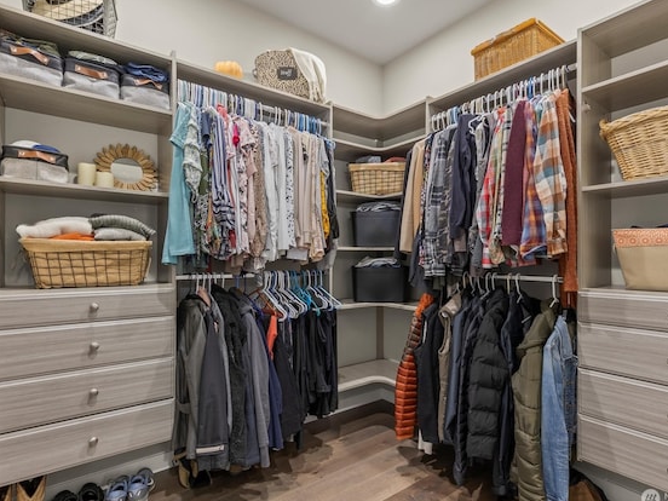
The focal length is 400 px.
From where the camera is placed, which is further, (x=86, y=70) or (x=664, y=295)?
(x=86, y=70)

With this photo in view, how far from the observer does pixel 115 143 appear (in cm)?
206

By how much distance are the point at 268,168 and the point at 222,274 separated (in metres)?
0.59

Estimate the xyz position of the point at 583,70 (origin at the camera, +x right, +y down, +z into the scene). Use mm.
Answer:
(1055, -758, 1663)

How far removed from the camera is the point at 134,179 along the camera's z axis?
2098mm

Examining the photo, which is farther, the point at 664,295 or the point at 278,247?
the point at 278,247

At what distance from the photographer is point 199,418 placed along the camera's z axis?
176 cm

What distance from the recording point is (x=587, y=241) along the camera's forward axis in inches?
65.5

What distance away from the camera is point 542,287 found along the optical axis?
2138 millimetres

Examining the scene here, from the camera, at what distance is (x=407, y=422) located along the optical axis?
2.18 metres

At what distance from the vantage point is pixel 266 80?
2.32 m

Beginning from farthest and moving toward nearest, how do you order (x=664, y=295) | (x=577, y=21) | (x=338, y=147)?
1. (x=338, y=147)
2. (x=577, y=21)
3. (x=664, y=295)

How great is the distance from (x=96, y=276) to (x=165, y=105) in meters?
0.83

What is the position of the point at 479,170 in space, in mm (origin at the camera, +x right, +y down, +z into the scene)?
(691, -380, 1880)

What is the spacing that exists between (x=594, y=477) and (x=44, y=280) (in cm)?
257

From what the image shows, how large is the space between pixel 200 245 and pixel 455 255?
48.3 inches

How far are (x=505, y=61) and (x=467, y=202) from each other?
30.7 inches

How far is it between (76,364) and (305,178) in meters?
1.35

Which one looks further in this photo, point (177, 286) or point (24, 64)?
point (177, 286)

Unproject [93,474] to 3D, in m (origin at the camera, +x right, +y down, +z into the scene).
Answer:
(-1.14, 1.07, 1.96)

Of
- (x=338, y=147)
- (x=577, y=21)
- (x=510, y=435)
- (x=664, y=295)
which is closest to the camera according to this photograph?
(x=664, y=295)

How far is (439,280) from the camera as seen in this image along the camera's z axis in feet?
7.17

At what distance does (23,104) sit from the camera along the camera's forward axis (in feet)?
5.93
